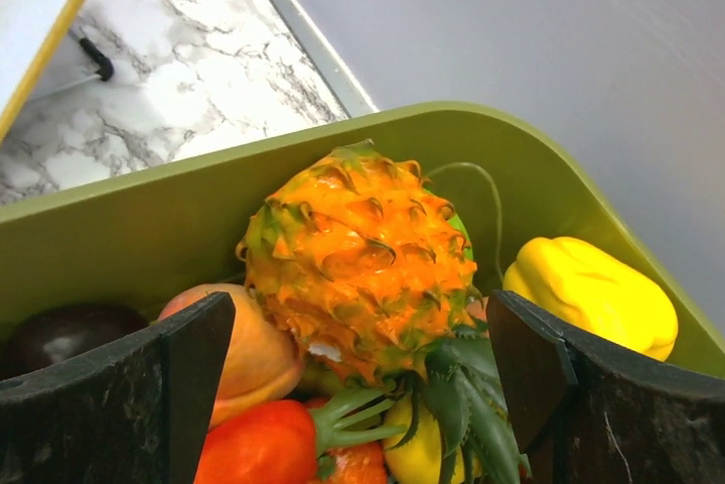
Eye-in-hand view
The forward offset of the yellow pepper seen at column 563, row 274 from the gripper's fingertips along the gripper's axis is 4.7 cm.
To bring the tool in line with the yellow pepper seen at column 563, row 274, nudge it right.
